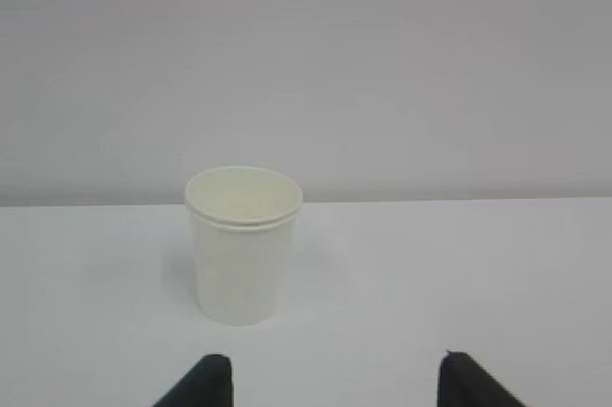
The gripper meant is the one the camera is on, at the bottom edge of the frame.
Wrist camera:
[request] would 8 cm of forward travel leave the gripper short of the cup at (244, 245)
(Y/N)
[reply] Y
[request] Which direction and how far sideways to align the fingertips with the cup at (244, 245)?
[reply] left by 5.0 cm
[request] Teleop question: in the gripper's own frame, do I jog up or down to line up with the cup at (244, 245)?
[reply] down
